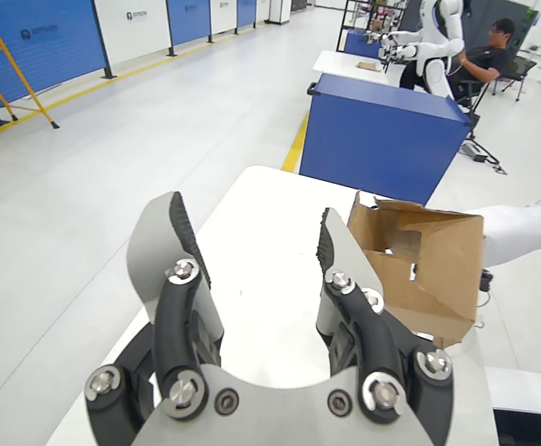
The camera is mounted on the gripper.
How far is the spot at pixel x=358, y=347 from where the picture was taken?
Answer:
That's 7.5 centimetres.
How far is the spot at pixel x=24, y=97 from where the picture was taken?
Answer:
That's 242.3 centimetres.
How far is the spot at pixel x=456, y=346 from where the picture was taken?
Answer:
That's 45.4 centimetres.
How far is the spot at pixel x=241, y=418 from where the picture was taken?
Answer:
That's 5.9 centimetres.
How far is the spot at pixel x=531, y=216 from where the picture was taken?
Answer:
That's 42.1 centimetres.
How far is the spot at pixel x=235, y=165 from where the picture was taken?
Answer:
That's 204.8 centimetres.
